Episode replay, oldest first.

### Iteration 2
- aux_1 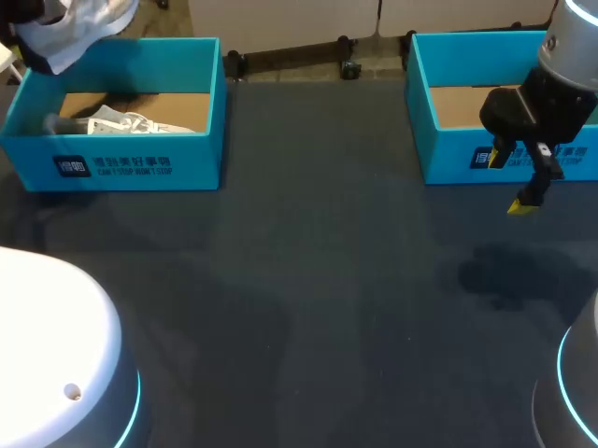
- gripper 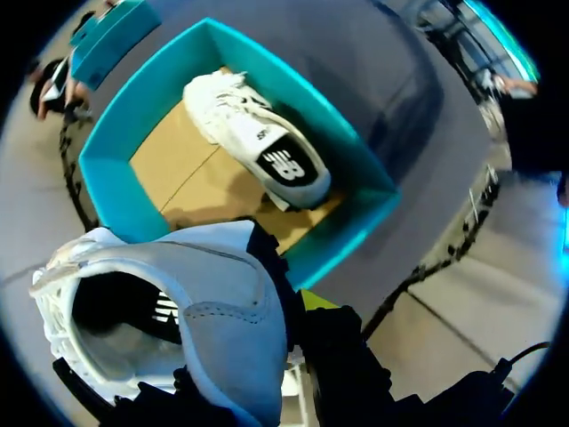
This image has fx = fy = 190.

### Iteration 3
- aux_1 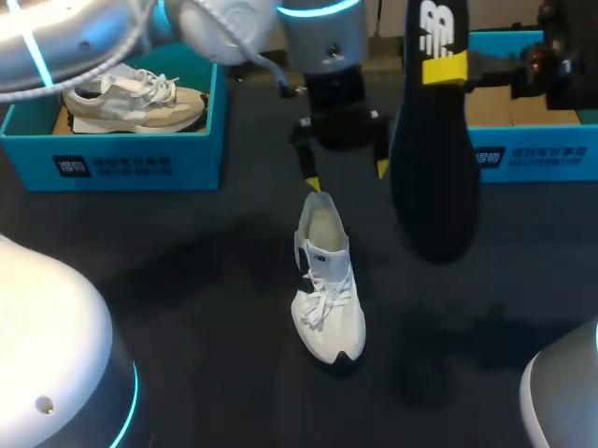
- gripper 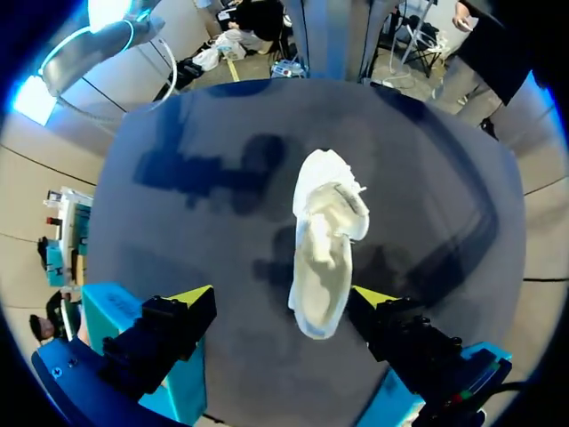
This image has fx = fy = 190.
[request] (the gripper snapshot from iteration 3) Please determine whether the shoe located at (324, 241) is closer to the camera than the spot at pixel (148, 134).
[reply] yep
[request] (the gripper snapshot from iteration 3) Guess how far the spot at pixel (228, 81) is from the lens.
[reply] ~144.6cm
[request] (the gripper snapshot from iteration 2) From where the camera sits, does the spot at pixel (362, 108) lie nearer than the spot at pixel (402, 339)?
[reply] yep
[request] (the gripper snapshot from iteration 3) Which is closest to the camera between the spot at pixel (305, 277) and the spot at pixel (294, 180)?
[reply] the spot at pixel (305, 277)
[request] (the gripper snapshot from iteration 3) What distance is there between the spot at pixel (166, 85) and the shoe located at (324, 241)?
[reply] ~249.1cm
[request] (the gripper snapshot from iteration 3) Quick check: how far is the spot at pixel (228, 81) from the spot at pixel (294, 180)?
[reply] ~178.1cm
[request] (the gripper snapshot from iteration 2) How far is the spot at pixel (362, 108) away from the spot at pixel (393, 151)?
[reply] ~10.3cm
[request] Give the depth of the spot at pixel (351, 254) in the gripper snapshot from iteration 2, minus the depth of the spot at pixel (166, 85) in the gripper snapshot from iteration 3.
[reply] -116.4cm
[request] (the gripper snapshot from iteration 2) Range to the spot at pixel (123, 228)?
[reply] ~19.4cm
